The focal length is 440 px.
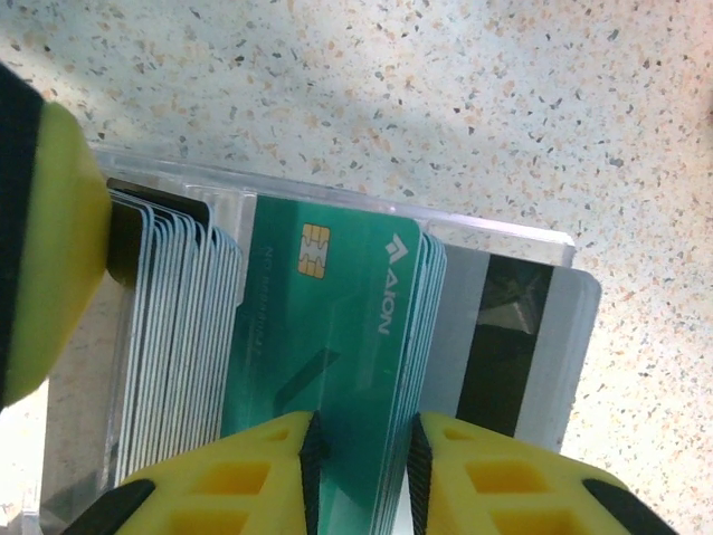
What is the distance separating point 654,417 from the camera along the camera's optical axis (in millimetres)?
213

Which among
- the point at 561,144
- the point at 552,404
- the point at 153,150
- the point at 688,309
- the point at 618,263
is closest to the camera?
the point at 552,404

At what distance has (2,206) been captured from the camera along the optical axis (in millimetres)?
46

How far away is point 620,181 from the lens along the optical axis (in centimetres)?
17.7

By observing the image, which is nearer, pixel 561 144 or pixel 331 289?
pixel 331 289

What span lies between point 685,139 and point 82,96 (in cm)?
22.3

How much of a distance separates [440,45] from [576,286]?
0.095 m

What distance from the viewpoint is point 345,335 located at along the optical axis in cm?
8.8

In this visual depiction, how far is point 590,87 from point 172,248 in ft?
0.527

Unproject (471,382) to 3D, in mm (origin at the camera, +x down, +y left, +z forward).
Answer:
(24, -24, 92)

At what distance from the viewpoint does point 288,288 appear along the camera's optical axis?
9.6 centimetres

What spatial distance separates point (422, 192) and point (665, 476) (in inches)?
8.21

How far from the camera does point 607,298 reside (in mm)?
187

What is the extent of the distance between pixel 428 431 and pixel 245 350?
45 mm

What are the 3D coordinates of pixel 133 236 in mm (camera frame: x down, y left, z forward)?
(-5, 39, 76)

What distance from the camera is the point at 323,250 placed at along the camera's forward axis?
91mm

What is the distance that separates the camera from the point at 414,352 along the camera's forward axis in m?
0.086

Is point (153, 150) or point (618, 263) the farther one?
point (618, 263)

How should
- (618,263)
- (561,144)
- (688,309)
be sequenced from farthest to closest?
(688,309)
(618,263)
(561,144)

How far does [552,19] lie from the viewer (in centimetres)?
15.2

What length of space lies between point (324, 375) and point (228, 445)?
24 mm

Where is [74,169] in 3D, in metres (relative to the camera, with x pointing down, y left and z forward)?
(-0.012, 0.035, 0.054)

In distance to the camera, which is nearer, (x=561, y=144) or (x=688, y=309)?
(x=561, y=144)
